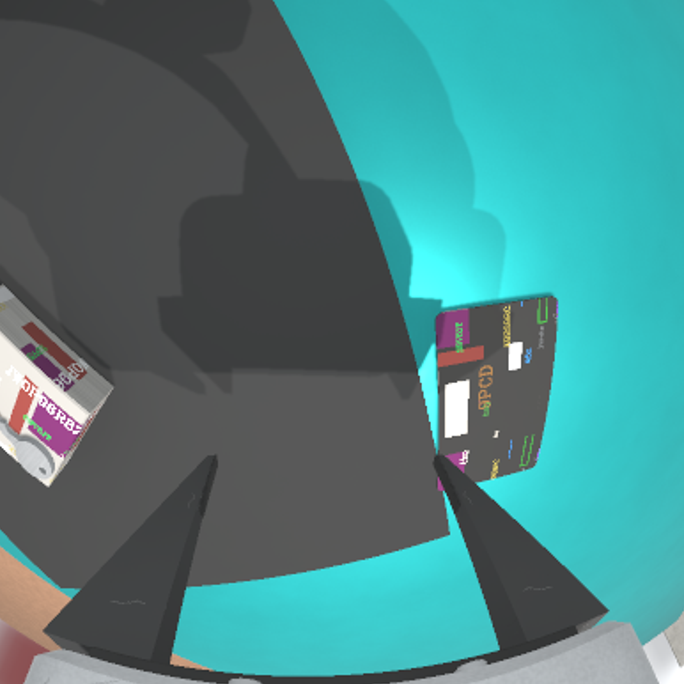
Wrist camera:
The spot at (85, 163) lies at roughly 0.093 m from the camera.
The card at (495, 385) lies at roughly 0.137 m from the camera.
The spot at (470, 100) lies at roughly 0.100 m from the camera.
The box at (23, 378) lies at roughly 0.095 m from the camera.
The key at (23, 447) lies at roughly 0.102 m from the camera.
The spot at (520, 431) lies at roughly 0.147 m from the camera.
